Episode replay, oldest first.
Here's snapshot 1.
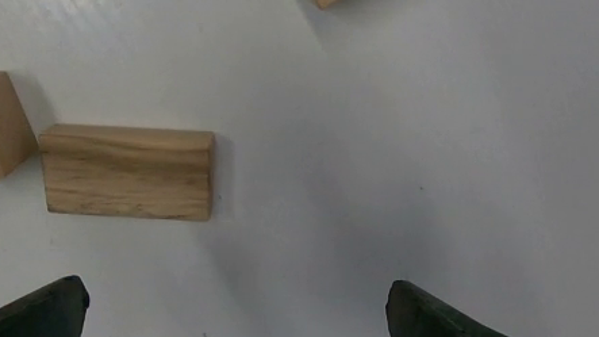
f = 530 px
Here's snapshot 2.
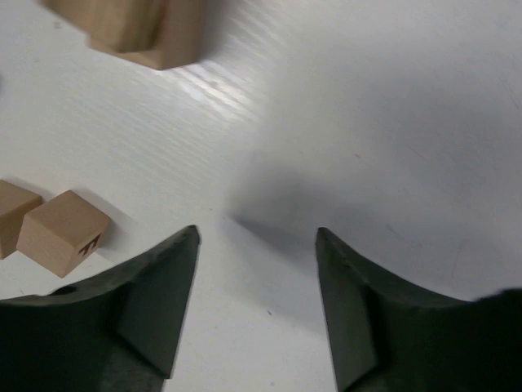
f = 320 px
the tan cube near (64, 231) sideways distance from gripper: left 10 centimeters
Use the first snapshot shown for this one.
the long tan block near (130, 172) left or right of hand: left
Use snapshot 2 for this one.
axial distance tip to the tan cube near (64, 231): 1 centimeter
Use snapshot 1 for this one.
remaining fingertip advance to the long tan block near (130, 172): 5 centimeters
